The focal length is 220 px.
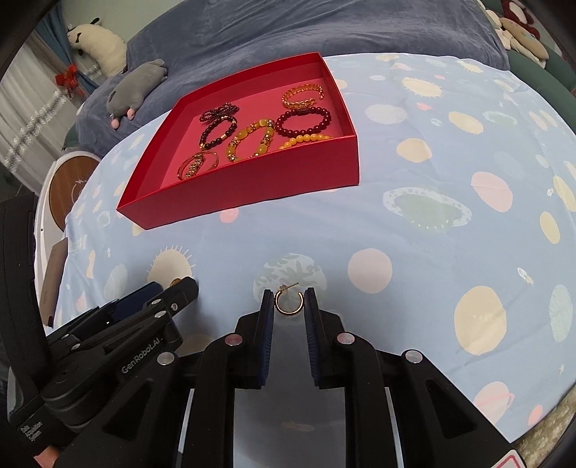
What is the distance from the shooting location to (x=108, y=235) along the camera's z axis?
255 mm

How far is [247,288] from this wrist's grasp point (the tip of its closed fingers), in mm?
42

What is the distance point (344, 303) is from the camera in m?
0.134

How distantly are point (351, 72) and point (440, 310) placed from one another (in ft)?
1.168

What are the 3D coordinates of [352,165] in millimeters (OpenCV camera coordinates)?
(45, -55, 149)

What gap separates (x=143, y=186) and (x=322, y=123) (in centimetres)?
22.0

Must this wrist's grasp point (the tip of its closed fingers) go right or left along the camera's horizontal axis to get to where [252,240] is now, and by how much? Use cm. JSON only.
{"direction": "left", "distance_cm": 3.0}

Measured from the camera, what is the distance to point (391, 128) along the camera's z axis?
0.626ft

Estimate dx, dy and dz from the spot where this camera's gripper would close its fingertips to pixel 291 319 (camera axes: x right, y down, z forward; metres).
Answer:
(0.000, 0.014, 0.010)

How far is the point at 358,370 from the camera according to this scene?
2.31 inches

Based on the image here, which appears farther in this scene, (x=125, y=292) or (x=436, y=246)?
(x=125, y=292)

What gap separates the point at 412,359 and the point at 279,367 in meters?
0.090

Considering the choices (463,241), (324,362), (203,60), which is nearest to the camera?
(324,362)

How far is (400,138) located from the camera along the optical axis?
0.595ft

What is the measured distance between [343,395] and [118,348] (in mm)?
121

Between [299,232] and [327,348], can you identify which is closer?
[327,348]

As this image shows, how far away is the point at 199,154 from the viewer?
244mm

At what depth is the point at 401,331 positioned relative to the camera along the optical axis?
0.379 ft

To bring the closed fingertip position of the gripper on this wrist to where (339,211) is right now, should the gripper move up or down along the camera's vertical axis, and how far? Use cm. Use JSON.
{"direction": "up", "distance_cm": 6.0}

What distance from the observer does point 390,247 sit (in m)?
0.141

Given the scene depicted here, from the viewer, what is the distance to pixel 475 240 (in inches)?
4.78

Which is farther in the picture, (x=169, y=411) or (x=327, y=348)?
(x=327, y=348)

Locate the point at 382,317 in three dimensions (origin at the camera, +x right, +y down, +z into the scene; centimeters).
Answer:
(5.7, 4.6, 12.3)

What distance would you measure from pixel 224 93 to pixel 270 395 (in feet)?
1.300

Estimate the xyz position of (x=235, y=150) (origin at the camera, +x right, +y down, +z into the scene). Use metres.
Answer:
(-0.062, -0.106, 0.238)

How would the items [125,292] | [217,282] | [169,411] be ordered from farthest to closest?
[125,292]
[217,282]
[169,411]

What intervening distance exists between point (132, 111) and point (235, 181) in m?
1.113
